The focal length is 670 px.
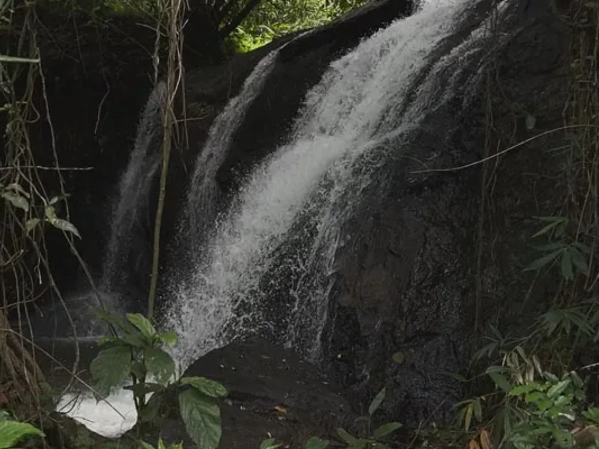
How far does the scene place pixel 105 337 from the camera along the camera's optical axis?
209 cm

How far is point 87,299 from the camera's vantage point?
27.8ft

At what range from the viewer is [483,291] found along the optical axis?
177 inches

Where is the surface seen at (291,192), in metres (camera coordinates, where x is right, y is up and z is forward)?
(-0.08, 0.31, 6.51)

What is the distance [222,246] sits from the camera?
685cm

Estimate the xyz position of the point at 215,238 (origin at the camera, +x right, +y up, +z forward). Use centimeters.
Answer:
(-89, -15, 707)

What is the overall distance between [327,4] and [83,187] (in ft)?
17.4

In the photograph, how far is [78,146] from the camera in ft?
29.4

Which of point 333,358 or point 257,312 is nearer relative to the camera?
point 333,358

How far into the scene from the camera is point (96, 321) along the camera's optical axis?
7526 mm

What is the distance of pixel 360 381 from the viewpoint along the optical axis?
457 centimetres

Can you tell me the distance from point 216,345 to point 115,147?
162 inches

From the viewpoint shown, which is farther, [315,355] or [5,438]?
[315,355]

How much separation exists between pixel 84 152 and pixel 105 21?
1.75m

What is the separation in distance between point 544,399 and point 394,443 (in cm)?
152

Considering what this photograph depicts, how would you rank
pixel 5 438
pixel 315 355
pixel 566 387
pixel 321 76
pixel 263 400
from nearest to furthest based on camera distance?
pixel 5 438 < pixel 566 387 < pixel 263 400 < pixel 315 355 < pixel 321 76

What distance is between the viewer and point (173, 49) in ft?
6.83

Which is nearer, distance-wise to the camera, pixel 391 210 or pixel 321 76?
pixel 391 210

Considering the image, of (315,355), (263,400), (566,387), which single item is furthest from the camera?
(315,355)

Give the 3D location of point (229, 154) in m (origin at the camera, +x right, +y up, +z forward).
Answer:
(-0.81, 0.80, 7.70)

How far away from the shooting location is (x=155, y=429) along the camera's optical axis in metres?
2.25

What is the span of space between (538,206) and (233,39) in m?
7.29

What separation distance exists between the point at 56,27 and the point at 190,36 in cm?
192
